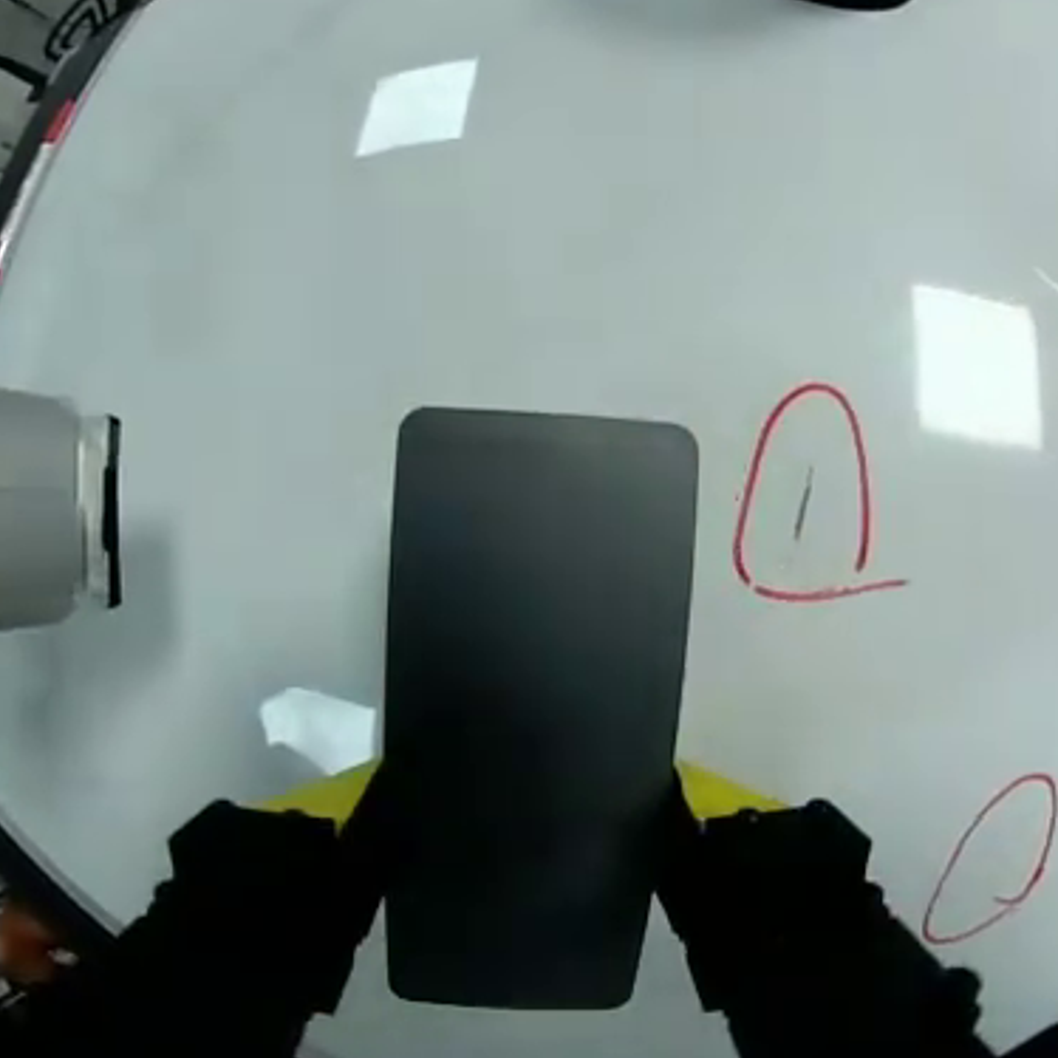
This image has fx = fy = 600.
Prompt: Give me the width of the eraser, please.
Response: Somewhere near 1.7in.

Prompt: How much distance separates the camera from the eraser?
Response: 3.4in, roughly.

